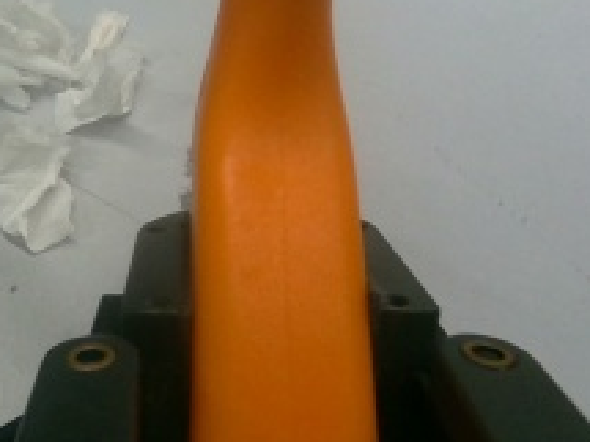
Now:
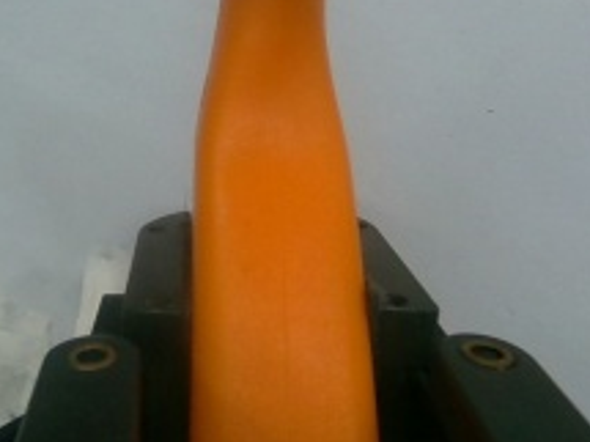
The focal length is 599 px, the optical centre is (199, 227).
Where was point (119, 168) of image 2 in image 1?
out of view
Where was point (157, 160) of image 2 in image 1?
out of view
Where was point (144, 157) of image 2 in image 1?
out of view
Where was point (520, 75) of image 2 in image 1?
out of view
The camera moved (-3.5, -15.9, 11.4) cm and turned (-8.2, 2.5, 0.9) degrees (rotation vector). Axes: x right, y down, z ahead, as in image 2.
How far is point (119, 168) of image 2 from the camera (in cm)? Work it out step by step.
Match in image 1: out of view, so can't triangulate
Depth by eye ≈ 19.0 cm
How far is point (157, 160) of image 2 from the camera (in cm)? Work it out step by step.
Match in image 1: out of view, so can't triangulate
Depth by eye ≈ 19.0 cm
